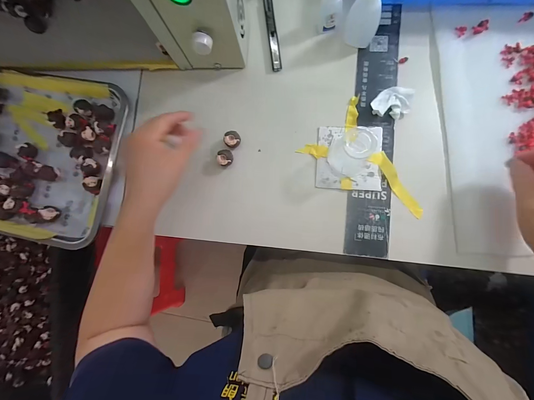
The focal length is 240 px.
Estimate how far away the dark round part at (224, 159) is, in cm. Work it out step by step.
Opposite edges: (225, 149), (225, 166)
Real span ≈ 2.6 cm
Span in pixels = 166 − 149 = 17 px
Depth = focal length × real span / span in pixels = 240 × 2.6 / 17 = 36.7 cm
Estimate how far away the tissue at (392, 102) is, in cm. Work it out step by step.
Opposite edges: (370, 103), (410, 103)
Real span ≈ 5.7 cm
Span in pixels = 410 − 370 = 40 px
Depth = focal length × real span / span in pixels = 240 × 5.7 / 40 = 34.2 cm
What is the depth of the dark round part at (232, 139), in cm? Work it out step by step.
Opposite edges: (232, 130), (232, 148)
Real span ≈ 2.7 cm
Span in pixels = 148 − 130 = 18 px
Depth = focal length × real span / span in pixels = 240 × 2.7 / 18 = 36.0 cm
